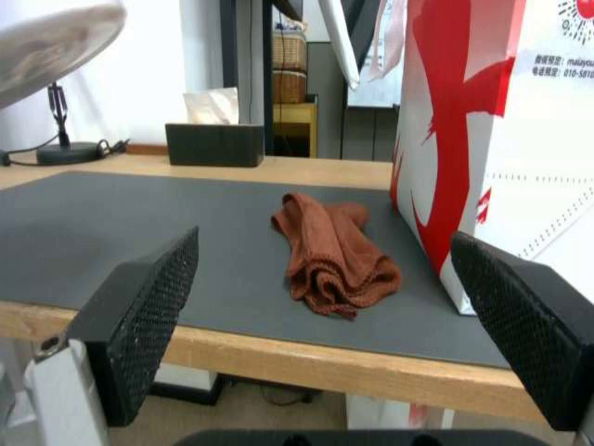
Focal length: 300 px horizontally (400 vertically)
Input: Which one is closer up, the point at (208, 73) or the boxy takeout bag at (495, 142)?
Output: The boxy takeout bag at (495, 142), I think.
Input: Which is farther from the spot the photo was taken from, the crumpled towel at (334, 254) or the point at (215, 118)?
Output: The point at (215, 118) is deeper.
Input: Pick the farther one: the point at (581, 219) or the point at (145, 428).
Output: The farther one is the point at (145, 428).
